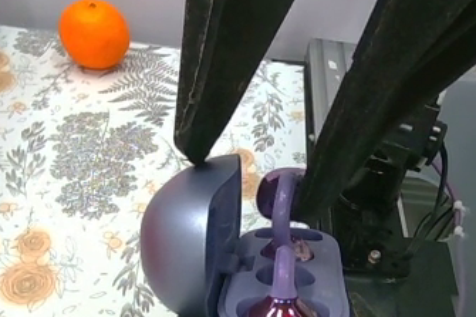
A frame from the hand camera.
How much distance separates the camera from the orange located at (93,26)? (in cm)
~60.4 centimetres
Grasp planning: width of the orange located at (93,26)? (in cm)
~7.1 centimetres
